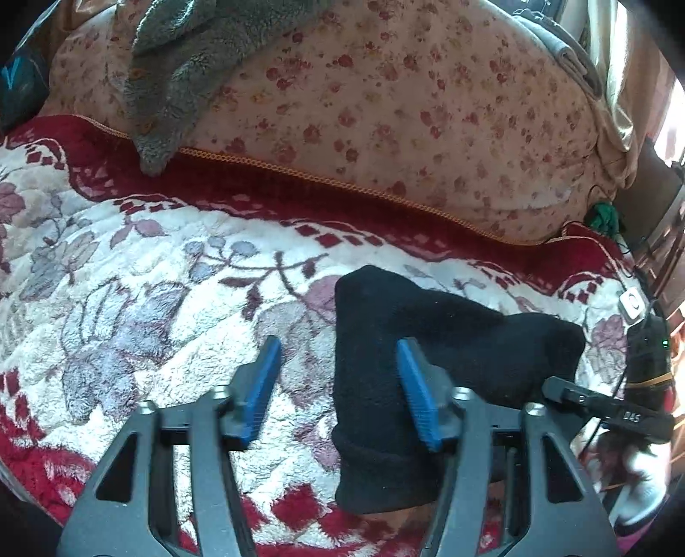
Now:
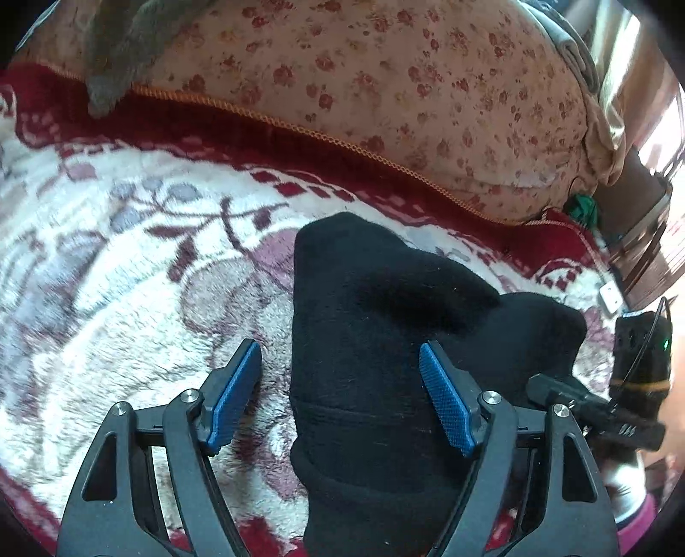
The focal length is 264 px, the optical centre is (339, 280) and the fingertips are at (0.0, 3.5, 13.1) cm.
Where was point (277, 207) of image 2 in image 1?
[319, 258]
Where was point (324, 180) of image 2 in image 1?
[357, 227]
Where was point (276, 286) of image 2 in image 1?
[323, 321]
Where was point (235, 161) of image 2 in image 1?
[280, 216]
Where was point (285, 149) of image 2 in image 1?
[322, 202]
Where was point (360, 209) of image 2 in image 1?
[387, 252]
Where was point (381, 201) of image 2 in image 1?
[407, 242]
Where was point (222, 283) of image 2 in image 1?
[283, 320]
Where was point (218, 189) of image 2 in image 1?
[271, 244]
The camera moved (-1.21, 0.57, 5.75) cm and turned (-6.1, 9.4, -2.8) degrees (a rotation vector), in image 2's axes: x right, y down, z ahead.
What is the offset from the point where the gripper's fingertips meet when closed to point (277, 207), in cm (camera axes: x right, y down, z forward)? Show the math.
Match in image 1: (319, 258)
Lens distortion: too large to triangulate
Depth ≈ 20.7 cm
Right of the camera ≈ -5.1 cm
Down from the camera ≈ -6.0 cm
From the fingertips = (right, down, depth) - fingertips = (-5.1, -6.0, 20.7) - (0.0, 3.5, 13.1) = (-5.1, -9.5, 7.6) cm
Between the fingers? no
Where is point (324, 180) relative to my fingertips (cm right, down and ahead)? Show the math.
Match in image 1: (357, 227)
Lens distortion: too large to triangulate
Depth ≈ 28.2 cm
Right of the camera ≈ -1.6 cm
Down from the camera ≈ -11.3 cm
From the fingertips = (right, down, depth) - fingertips = (-1.6, -11.3, 28.2) - (0.0, 3.5, 13.1) = (-1.6, -14.8, 15.1) cm
Between the fingers? no
